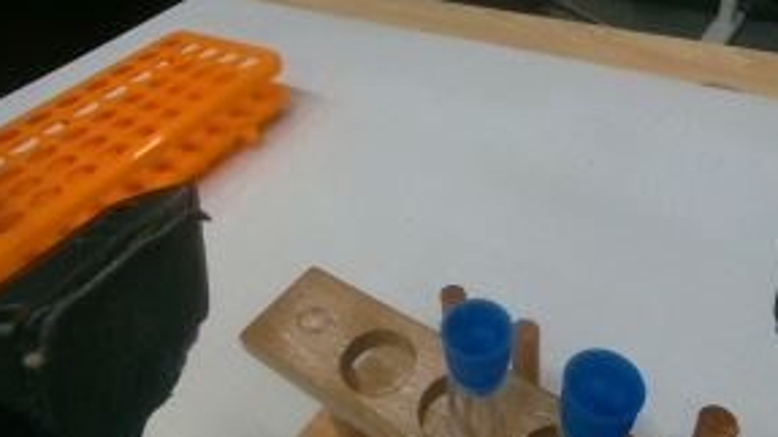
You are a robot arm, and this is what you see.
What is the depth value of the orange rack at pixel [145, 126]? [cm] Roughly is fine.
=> 37 centimetres
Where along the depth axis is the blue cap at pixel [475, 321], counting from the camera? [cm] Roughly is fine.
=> 14 centimetres
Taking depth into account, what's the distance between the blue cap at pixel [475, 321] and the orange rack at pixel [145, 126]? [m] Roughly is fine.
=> 0.31 metres
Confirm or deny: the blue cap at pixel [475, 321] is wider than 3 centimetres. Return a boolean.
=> false
